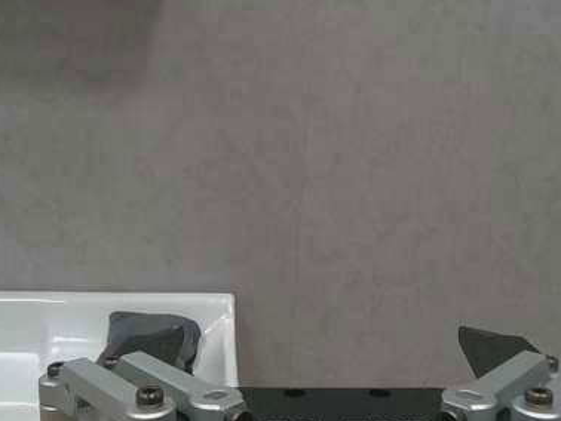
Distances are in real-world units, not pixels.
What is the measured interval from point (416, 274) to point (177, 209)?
321mm

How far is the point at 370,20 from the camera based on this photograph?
665 mm

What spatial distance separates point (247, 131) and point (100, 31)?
0.639ft

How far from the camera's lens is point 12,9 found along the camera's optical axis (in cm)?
61.5

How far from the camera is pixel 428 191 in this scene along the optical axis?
731 mm

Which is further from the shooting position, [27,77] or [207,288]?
[207,288]

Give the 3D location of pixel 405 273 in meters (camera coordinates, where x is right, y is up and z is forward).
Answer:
(0.165, -0.083, 0.760)

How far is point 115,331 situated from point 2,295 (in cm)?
14.4

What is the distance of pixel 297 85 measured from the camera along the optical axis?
2.218ft

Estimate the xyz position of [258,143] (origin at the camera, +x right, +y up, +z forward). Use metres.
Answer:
(-0.026, 0.080, 0.689)

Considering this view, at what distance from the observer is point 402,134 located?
0.707m

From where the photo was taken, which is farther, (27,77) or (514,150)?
(514,150)

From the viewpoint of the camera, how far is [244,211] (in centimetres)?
71.0

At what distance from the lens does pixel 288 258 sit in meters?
0.734

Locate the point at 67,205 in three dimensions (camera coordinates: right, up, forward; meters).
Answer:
(-0.249, 0.006, 0.680)

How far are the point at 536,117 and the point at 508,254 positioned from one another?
18.4 cm

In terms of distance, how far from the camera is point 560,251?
780 mm

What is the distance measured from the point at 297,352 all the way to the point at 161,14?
0.455 meters

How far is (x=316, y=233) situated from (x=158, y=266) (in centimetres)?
20.0

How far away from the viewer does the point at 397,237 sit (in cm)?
74.4
